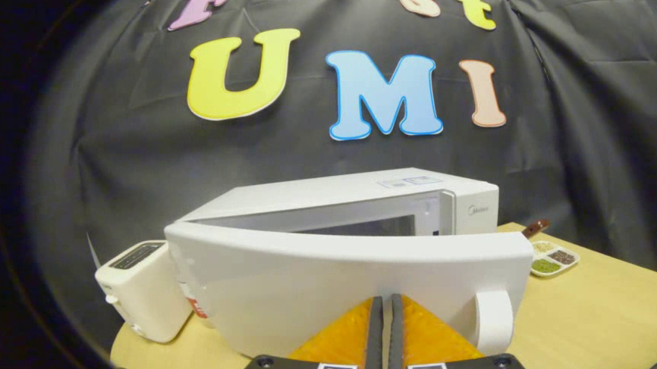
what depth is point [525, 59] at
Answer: 715mm
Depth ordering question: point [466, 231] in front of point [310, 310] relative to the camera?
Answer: nope
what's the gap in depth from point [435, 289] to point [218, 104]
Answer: 477mm
